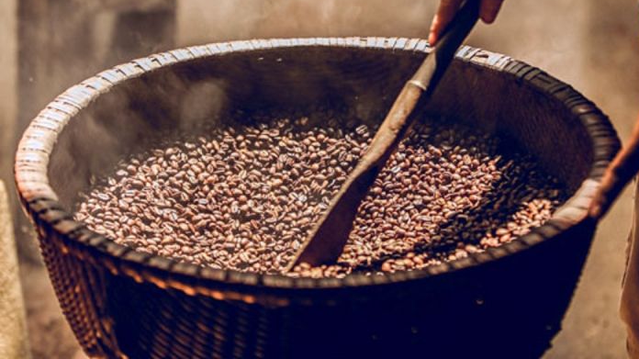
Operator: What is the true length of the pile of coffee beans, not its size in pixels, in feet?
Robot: 1.6
